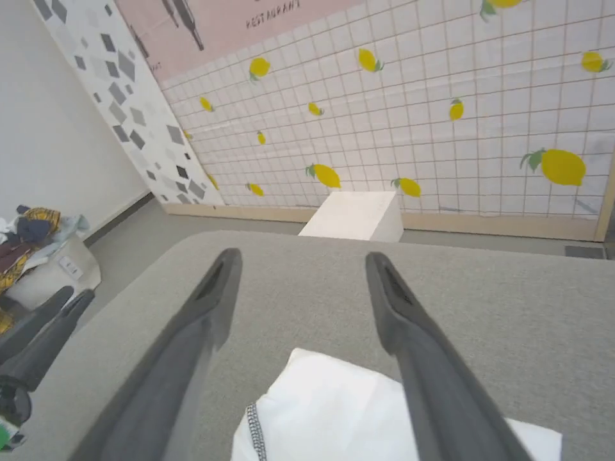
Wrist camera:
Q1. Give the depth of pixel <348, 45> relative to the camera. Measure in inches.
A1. The depth is 29.6 in.

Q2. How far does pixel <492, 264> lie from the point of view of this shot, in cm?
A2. 34.0 cm or so.

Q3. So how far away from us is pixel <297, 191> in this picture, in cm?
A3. It's 115.4 cm away.

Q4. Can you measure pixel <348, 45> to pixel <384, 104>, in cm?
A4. About 16.4 cm.

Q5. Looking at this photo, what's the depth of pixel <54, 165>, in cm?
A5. 158.1 cm or so.

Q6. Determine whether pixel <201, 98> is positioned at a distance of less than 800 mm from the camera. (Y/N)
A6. N

